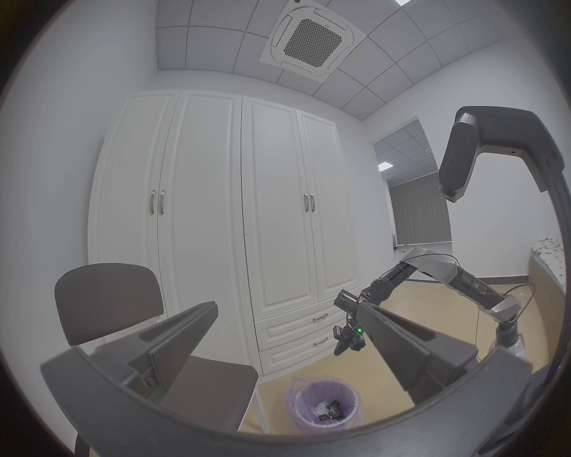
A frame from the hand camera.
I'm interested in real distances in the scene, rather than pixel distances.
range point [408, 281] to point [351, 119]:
287.5 centimeters
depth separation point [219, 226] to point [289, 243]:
14.9 centimeters
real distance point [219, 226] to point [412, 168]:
638.4 centimeters
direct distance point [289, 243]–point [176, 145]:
78.2 centimeters
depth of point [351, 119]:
223.9 centimeters
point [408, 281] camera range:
193.4 centimeters
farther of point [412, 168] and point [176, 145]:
point [412, 168]
